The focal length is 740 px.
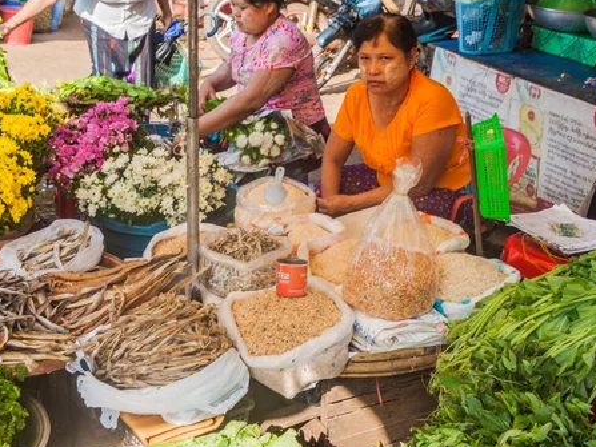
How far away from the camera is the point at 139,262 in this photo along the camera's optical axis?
2.87 metres

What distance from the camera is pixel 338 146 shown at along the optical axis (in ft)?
12.6

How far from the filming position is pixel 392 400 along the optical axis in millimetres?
2831

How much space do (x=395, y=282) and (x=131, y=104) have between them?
6.16ft

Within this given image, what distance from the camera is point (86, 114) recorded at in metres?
3.61

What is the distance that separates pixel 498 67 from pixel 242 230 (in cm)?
309

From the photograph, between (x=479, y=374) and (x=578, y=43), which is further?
(x=578, y=43)

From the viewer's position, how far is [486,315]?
2516 mm

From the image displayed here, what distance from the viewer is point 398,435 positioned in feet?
9.39

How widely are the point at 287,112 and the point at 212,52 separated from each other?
6.52 metres

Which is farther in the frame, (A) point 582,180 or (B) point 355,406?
(A) point 582,180

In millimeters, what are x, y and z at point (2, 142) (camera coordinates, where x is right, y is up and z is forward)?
(-1273, 350, 3139)

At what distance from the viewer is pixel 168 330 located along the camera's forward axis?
2501 mm

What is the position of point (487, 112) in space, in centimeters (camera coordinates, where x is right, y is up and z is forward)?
(137, 81, 547)

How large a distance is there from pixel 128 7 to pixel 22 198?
2.70 m

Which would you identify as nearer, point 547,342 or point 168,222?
point 547,342

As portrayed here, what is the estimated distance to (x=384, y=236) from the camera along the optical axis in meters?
2.68

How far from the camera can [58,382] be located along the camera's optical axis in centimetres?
290

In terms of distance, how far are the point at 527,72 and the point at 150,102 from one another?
271cm

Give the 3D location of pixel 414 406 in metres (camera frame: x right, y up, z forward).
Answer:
(0.44, -0.70, 2.88)

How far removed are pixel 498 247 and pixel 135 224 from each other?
7.62 feet

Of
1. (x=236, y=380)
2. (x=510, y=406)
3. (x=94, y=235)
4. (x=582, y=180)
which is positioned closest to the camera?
(x=510, y=406)

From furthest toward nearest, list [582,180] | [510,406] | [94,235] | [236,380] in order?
[582,180]
[94,235]
[236,380]
[510,406]
